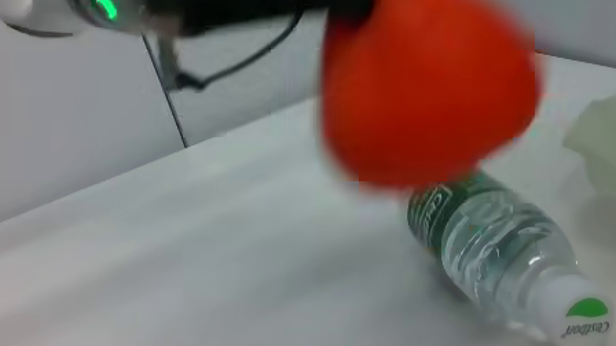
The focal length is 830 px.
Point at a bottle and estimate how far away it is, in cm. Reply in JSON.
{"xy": [501, 249], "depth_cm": 41.4}
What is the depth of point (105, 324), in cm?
56.3
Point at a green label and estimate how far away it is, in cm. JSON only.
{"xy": [433, 205], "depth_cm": 47.1}
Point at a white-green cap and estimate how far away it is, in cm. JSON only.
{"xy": [571, 310], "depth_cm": 36.9}
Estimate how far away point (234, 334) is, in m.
0.51
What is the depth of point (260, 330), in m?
0.50
